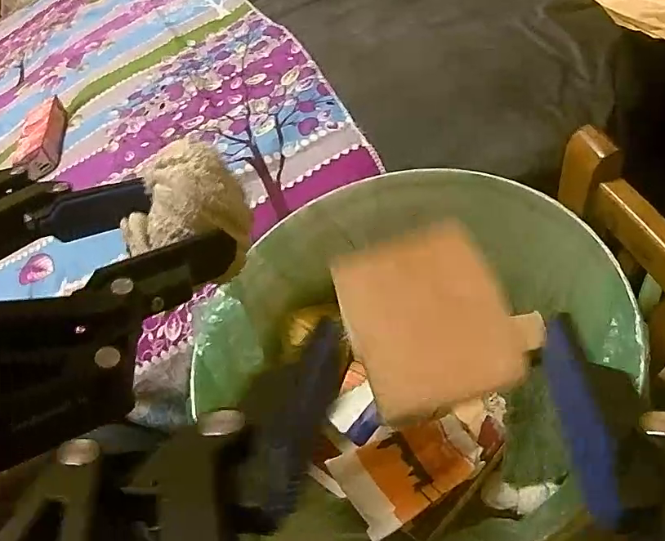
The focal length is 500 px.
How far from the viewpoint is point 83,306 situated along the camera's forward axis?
4.98 inches

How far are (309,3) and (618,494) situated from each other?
0.665 meters

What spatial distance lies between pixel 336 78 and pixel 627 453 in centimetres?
46.6

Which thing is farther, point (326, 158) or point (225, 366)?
point (326, 158)

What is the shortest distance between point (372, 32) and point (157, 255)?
1.498ft

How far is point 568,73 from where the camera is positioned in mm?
402

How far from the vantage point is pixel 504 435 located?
29.9cm

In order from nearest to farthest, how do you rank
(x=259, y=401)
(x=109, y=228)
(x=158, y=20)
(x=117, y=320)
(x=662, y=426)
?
(x=662, y=426) → (x=259, y=401) → (x=117, y=320) → (x=109, y=228) → (x=158, y=20)

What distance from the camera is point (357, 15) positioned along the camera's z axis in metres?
0.546

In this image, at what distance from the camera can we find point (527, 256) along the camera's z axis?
0.305 metres

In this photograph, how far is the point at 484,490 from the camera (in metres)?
0.296

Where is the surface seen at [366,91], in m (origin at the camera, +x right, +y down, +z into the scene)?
(0.029, -0.168, 0.454)

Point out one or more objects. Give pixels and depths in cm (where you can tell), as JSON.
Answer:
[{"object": "round green plastic-lined trash bin", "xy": [608, 294], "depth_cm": 24.4}, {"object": "flat tan square sponge", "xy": [426, 328]}]

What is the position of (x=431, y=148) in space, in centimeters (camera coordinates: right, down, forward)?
(8.1, -10.0, 39.9)

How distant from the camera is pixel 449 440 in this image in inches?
11.63

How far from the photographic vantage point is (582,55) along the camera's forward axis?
0.404m

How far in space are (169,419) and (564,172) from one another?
1.181 ft
